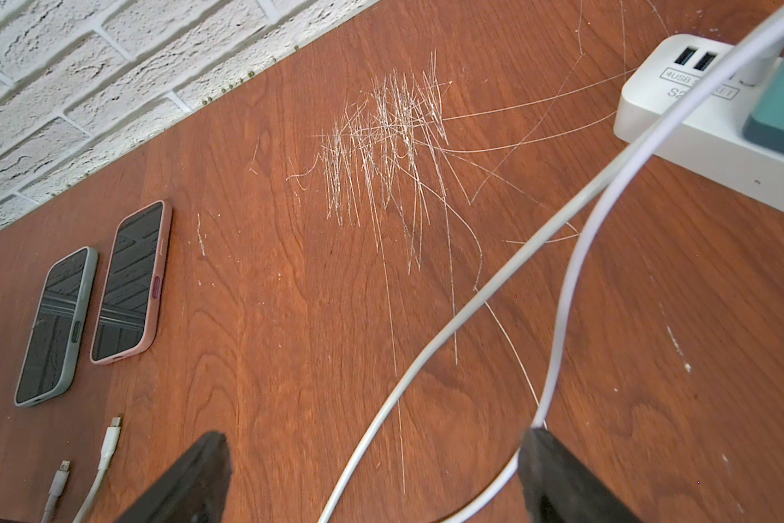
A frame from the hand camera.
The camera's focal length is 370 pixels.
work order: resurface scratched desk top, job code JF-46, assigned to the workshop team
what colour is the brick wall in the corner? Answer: the brick wall is white.
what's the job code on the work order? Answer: it's JF-46
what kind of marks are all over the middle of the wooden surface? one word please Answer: scratches
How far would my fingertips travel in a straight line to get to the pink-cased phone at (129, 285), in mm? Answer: 369 mm.
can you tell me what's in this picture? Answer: a scratched reddish-brown wooden surface with two phones, some pale cables and a white power strip on it, next to a white brick wall, with dark gripper tips at the bottom edge.
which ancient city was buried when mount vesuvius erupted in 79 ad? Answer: pompeii was buried by that eruption.
